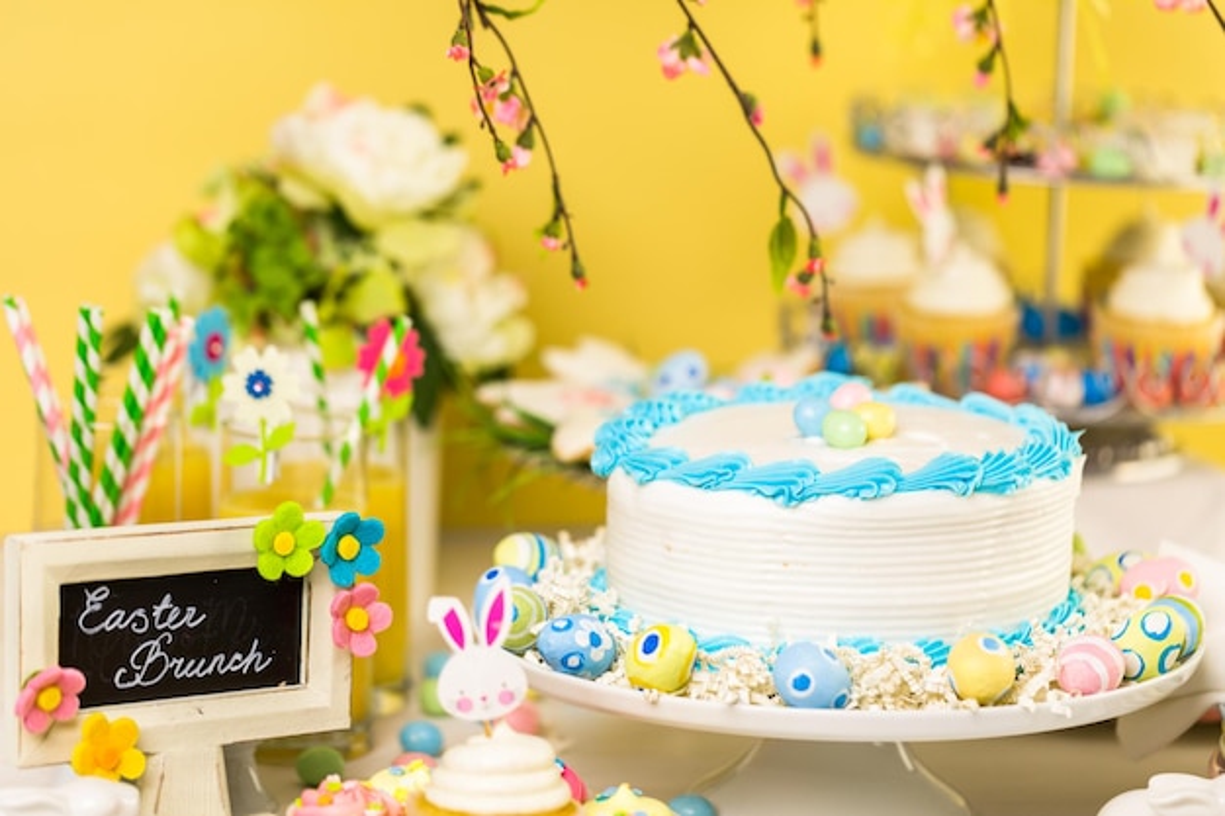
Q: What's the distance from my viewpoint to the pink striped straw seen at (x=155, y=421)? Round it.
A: 4 ft
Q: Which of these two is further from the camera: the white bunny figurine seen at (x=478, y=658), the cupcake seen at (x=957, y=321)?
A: The cupcake
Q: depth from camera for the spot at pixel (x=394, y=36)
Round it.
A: 6 ft
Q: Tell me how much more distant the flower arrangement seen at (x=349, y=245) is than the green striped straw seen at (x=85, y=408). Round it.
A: 1 ft
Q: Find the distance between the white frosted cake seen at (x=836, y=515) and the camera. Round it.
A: 4 ft
